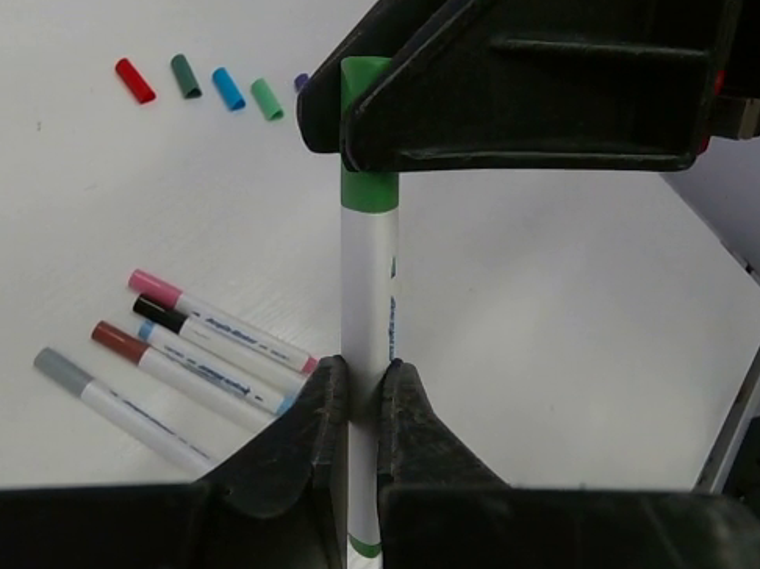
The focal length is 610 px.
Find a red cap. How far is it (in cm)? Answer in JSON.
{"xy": [110, 335], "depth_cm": 34.3}
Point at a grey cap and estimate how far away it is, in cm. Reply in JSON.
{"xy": [57, 366], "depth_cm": 32.7}
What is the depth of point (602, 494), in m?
0.03
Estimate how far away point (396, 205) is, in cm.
13.2
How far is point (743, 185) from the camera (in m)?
0.63
